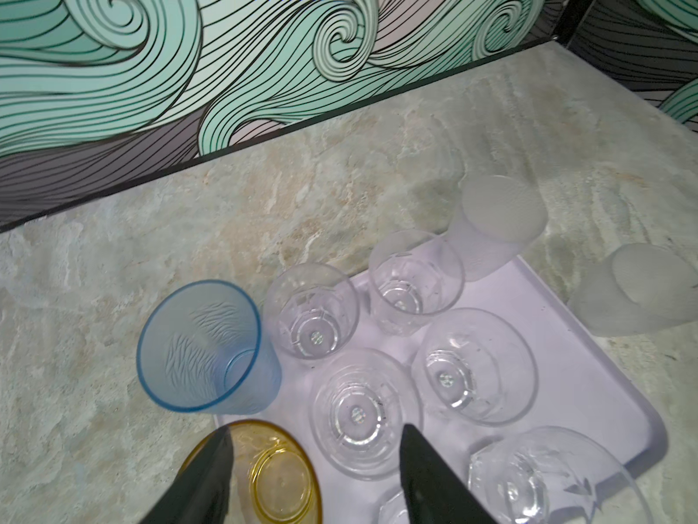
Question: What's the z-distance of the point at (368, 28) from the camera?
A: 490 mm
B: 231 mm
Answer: A

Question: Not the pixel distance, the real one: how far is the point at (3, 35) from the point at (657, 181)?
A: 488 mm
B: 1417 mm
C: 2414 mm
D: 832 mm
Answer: D

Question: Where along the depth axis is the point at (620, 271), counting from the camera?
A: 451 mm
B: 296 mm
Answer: B

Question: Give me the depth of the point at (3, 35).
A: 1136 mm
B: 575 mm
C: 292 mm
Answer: C

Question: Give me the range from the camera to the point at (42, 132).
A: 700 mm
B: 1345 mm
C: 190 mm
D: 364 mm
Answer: D

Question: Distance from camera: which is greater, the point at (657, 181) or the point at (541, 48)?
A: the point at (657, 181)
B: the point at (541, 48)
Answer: B

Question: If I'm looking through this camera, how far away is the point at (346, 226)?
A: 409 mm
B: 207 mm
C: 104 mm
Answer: A

